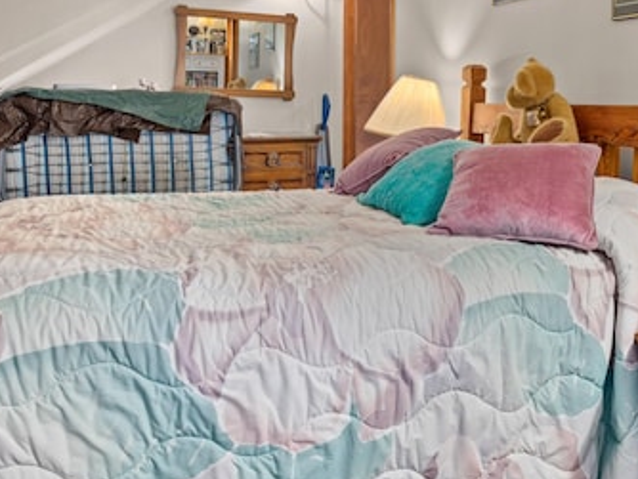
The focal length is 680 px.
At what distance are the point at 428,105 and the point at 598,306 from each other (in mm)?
1908

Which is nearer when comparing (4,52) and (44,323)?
(44,323)

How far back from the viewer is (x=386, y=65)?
4101mm

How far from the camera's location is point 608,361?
1596 millimetres

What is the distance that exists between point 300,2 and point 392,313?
12.8 ft

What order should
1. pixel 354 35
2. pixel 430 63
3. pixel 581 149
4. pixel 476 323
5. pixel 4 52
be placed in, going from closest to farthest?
pixel 476 323 → pixel 581 149 → pixel 4 52 → pixel 430 63 → pixel 354 35

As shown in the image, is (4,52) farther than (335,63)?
No

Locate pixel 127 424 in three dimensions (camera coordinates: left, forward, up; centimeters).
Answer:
(34, 126, -32)

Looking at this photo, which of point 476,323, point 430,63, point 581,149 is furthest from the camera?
point 430,63

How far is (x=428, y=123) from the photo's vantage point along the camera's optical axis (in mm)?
3302

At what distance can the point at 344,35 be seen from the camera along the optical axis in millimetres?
4663

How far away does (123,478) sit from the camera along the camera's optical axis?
126 centimetres

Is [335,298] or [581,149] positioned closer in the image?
[335,298]

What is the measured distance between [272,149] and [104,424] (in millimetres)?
2990

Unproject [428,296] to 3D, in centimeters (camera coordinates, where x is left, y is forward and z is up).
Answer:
(-23, 146, -12)

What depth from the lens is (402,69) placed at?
385cm

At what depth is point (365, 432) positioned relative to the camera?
141 centimetres

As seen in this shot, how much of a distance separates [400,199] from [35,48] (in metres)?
1.68

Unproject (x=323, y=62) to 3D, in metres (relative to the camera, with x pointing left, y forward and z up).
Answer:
(-0.04, 4.97, 1.32)

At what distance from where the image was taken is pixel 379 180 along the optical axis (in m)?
2.51

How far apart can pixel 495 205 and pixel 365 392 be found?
63 centimetres

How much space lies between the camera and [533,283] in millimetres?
1540

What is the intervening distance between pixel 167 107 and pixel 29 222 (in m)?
1.79
